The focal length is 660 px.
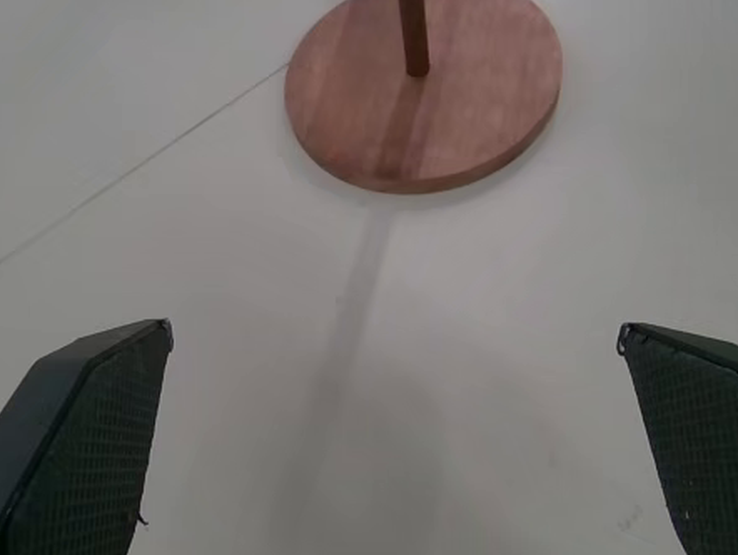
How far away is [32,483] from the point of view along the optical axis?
59mm

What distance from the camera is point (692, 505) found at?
0.085m

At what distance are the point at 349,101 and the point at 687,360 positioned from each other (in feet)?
0.869

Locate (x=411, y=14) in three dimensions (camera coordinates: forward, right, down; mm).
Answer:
(292, 18, -116)

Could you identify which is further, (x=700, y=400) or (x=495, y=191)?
(x=495, y=191)

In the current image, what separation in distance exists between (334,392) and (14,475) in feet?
0.665

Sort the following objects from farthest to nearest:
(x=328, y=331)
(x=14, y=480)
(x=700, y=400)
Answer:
(x=328, y=331) → (x=700, y=400) → (x=14, y=480)

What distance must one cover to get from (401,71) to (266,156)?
0.080m

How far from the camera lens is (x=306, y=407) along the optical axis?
10.06 inches

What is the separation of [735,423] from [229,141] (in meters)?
0.301

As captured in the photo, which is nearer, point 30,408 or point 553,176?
point 30,408

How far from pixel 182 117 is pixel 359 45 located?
0.102 metres

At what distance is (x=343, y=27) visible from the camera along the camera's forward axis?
35.3cm

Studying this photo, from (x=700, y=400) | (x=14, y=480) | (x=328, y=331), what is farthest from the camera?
(x=328, y=331)

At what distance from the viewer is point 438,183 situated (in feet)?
0.988

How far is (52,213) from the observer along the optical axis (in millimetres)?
338

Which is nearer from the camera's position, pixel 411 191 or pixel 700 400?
pixel 700 400

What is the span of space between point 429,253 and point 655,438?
197 mm

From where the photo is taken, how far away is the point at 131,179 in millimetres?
340

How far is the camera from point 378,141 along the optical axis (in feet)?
1.030

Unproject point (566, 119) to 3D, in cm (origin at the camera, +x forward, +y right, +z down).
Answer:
(31.0, 9.1, -7.3)

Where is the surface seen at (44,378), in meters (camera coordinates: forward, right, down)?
(0.071, -0.036, 0.011)

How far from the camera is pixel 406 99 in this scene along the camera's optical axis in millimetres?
323
